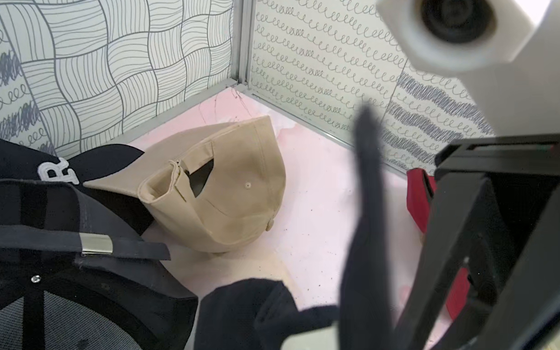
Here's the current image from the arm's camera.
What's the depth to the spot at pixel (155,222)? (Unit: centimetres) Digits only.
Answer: 40.6
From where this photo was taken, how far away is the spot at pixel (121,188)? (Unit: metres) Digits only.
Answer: 0.319
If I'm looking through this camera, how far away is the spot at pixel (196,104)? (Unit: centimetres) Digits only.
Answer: 63.7
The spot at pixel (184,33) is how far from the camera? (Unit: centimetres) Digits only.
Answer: 56.8
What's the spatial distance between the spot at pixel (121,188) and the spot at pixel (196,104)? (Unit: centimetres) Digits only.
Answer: 34.8
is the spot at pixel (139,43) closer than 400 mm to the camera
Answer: no
